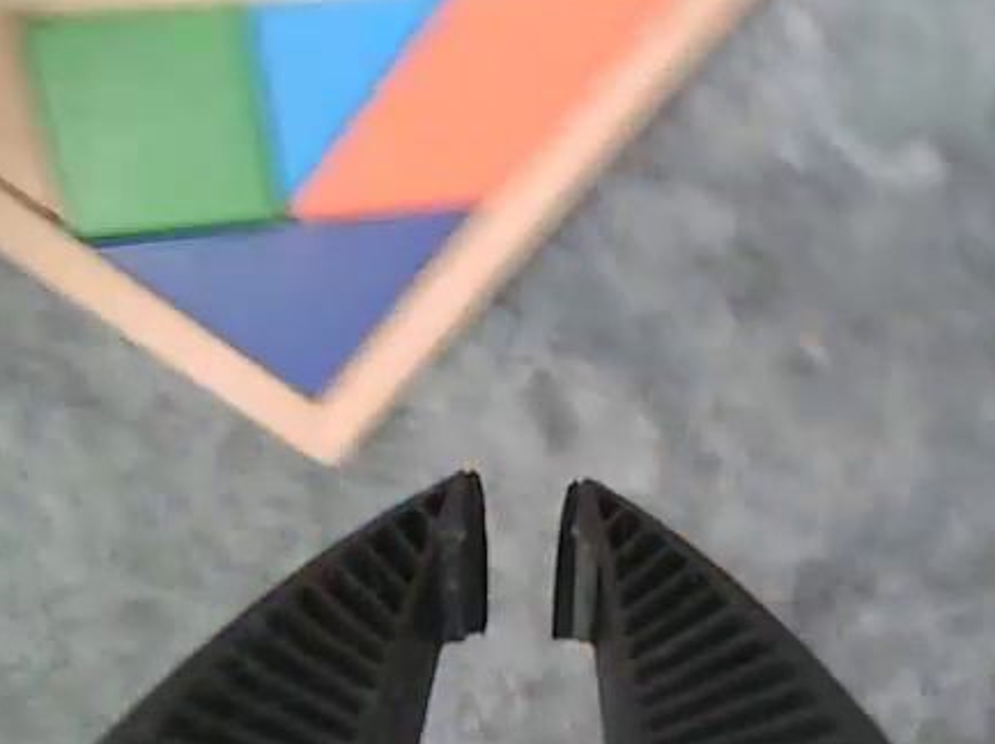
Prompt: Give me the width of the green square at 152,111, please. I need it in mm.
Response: about 35 mm

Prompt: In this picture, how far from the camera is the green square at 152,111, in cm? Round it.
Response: about 17 cm

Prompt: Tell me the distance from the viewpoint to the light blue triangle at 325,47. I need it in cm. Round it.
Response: about 17 cm

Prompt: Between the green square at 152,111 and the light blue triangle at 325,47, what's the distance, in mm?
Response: about 31 mm

